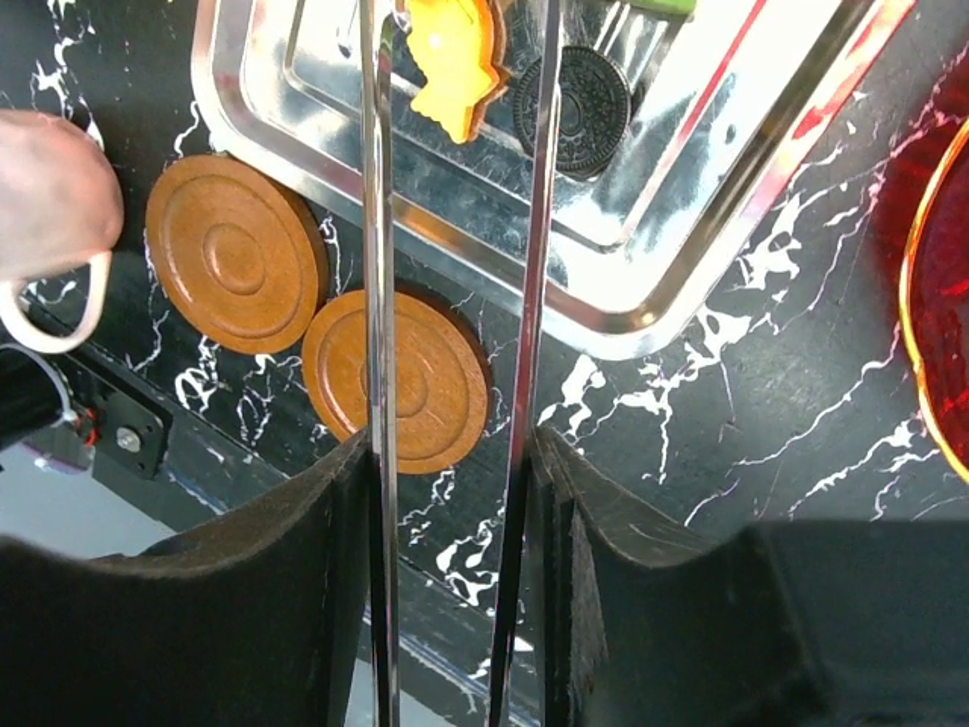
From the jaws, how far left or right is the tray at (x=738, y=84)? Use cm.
Something like 10.5 centimeters to the right.
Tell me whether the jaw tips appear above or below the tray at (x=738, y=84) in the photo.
In the photo, the jaw tips are below the tray at (x=738, y=84).
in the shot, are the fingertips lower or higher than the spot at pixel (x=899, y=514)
The fingertips are higher in the shot.
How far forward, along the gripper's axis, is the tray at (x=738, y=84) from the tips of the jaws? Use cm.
About 13.8 centimeters.
